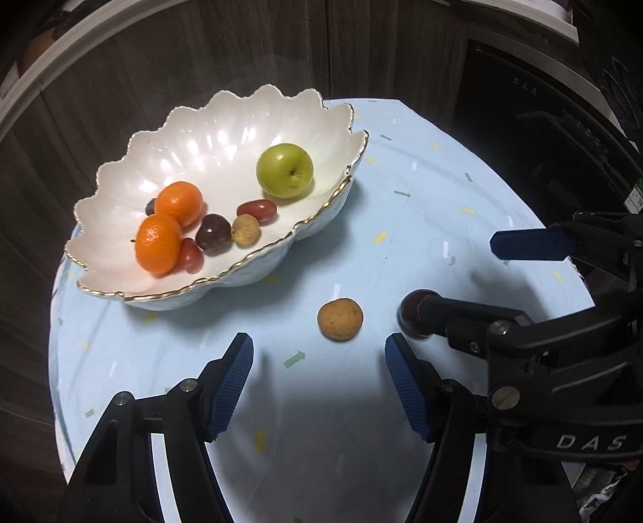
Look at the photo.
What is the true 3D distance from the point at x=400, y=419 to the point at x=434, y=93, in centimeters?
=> 78.2 cm.
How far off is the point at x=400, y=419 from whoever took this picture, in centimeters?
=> 12.2 cm.
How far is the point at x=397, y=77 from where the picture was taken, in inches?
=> 18.0 in.
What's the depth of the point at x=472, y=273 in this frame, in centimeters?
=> 16.7 cm.
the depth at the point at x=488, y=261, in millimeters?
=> 171 mm.
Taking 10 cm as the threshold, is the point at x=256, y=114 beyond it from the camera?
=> Yes.
